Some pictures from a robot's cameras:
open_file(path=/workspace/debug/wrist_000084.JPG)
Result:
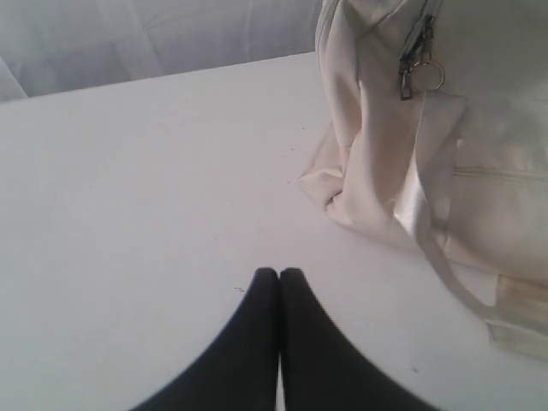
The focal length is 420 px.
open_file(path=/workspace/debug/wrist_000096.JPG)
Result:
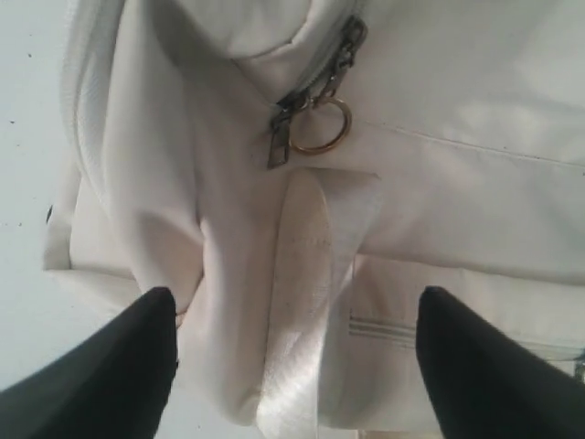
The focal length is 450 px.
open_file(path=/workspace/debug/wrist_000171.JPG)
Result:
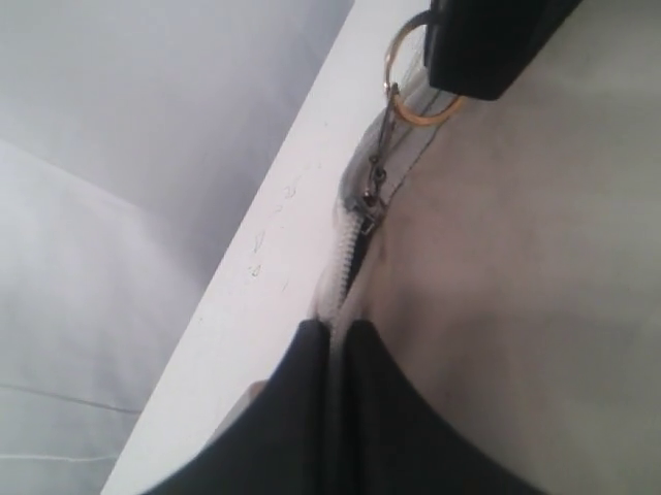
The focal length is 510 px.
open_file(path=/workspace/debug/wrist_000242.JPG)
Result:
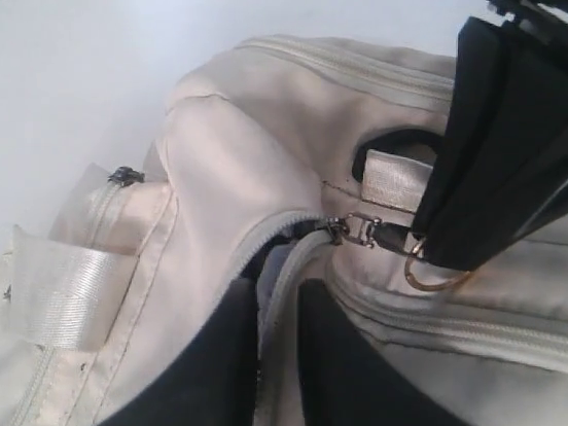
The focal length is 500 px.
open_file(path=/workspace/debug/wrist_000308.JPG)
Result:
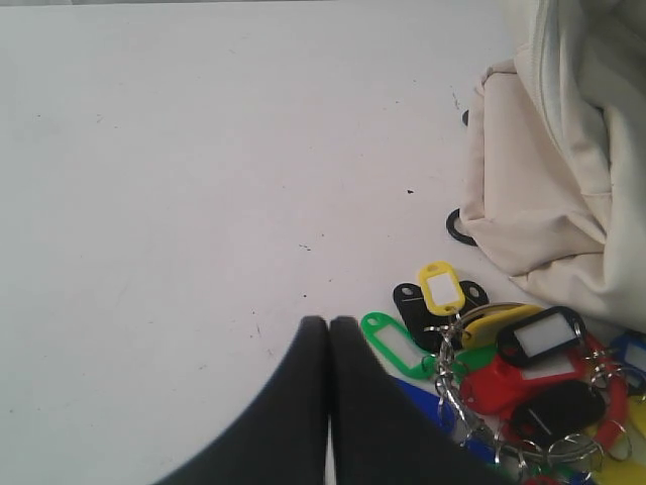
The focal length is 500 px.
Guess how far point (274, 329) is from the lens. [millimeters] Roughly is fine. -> 272 millimeters or so.
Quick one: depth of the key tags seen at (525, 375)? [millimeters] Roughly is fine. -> About 243 millimeters.
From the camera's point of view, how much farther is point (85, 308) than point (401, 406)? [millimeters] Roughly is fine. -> Estimated 208 millimeters.
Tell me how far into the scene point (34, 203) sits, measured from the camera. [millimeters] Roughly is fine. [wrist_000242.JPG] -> 422 millimeters.
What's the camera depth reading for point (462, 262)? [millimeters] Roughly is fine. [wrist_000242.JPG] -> It's about 183 millimeters away.
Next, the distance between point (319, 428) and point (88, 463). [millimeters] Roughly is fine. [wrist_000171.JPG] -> Looks like 415 millimeters.
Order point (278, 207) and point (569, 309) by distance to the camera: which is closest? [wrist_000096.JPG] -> Looks like point (278, 207).
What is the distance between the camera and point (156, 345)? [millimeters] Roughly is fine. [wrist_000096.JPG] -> 102 millimeters or so.
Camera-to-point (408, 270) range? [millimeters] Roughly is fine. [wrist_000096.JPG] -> About 217 millimeters from the camera.
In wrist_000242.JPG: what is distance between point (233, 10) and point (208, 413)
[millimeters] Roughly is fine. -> ~504 millimeters
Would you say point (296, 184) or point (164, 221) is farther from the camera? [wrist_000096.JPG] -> That's point (296, 184).
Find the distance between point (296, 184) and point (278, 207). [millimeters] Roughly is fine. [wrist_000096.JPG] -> About 13 millimeters.
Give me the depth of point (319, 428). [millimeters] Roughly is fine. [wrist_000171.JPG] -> Its depth is about 78 millimeters.
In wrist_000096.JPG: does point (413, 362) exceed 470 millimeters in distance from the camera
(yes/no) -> No
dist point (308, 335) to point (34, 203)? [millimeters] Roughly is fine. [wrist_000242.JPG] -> Roughly 390 millimeters.
